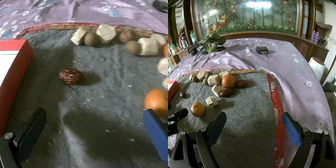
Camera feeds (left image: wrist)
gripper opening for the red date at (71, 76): 0.7in
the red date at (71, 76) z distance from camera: 5.7in
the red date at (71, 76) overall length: 1.2in
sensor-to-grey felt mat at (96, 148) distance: 4.3in
